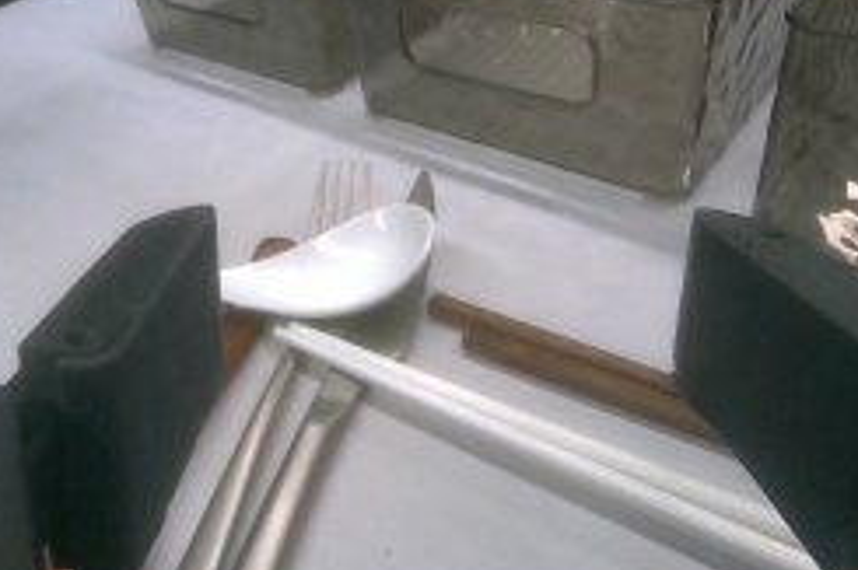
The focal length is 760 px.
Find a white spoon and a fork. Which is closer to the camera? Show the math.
White spoon: at (351, 264), depth ≈ 24.3 cm
Fork: at (341, 187), depth ≈ 30.9 cm
Depths: 24.3 < 30.9
Closer: white spoon
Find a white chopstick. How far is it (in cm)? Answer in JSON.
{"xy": [695, 508], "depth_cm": 18.1}
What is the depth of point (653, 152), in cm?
26.1
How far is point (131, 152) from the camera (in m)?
0.35
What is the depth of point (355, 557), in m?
0.18
